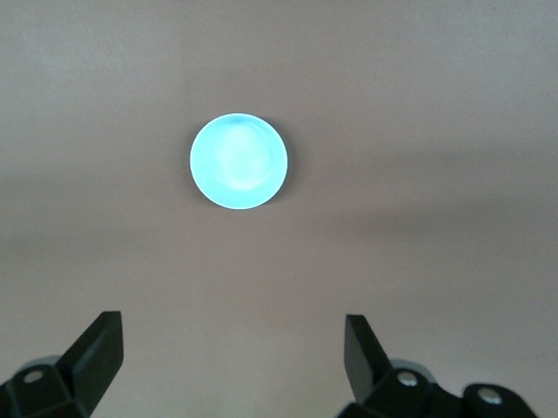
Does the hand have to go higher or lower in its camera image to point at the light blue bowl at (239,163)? up
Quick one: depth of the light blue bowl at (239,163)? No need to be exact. 20 inches
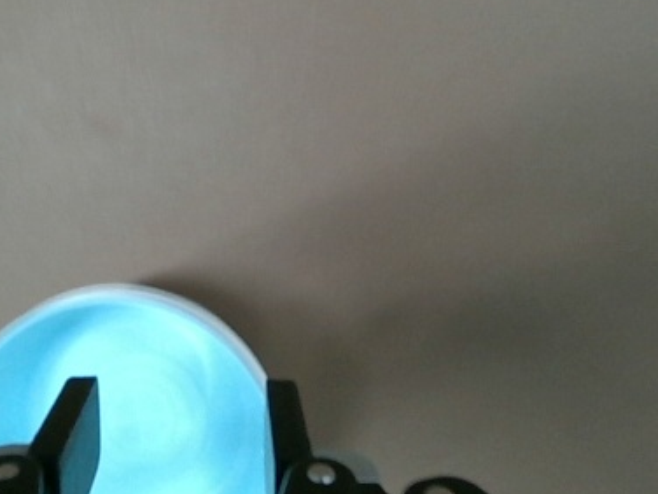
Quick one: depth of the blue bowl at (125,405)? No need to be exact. 11 inches
